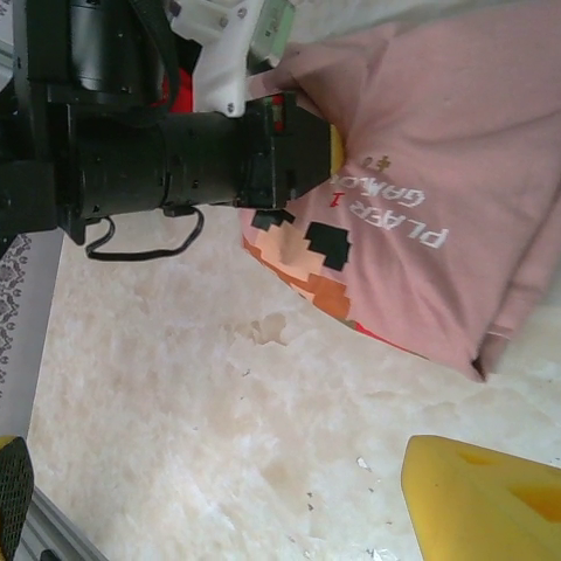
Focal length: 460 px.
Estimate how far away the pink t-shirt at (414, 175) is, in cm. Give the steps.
Physical size ≈ 19.3 cm
Endpoints: (414, 27), (414, 352)
Size in pixels = 352 - 27 = 325 px
Depth = focal length * physical size / size in pixels = 460 * 19.3 / 325 = 27.3 cm
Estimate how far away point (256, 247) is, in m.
0.341
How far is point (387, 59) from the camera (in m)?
0.295
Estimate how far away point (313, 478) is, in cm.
32.8
